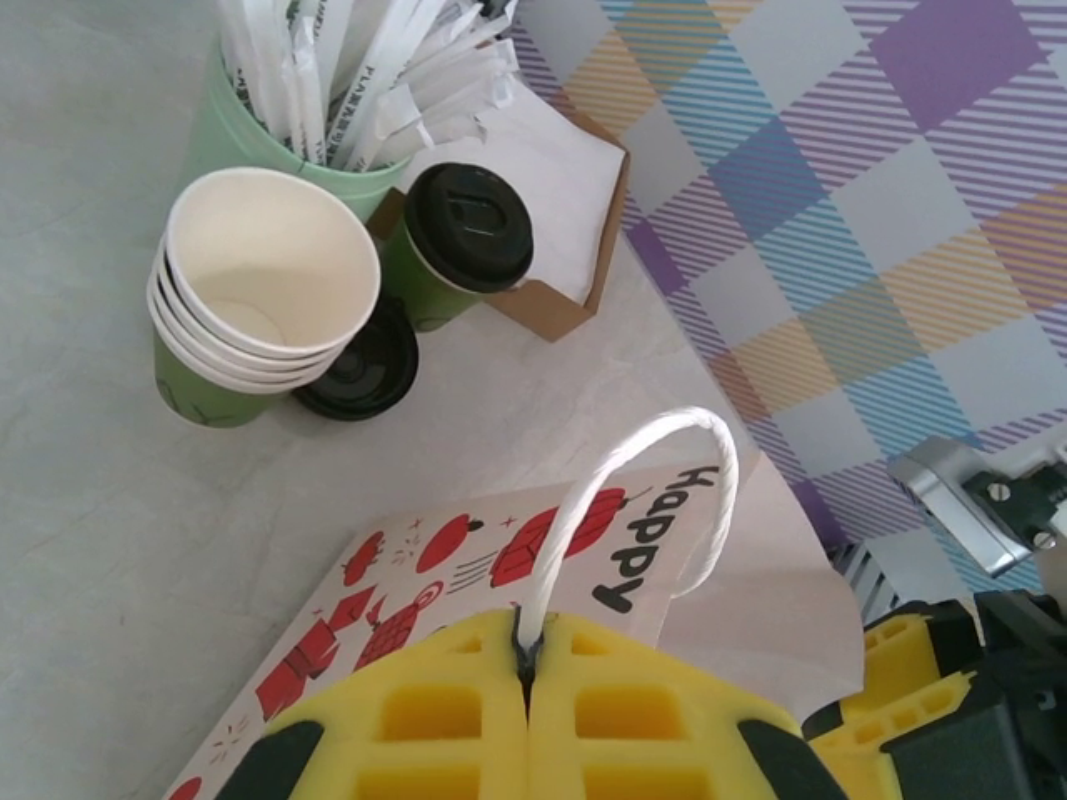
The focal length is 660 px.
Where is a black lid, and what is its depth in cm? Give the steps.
Position in the image: (469, 220)
Edges: (420, 176), (521, 277)
Apparent size = sqrt((521 - 420)**2 + (277 - 176)**2) = 143 px
True size ~ 8.7 cm
Distance = focal length * true size / apparent size = 660 * 8.7 / 143 = 40.2 cm
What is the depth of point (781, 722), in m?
0.063
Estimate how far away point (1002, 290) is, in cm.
55.1
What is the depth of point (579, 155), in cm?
60.5
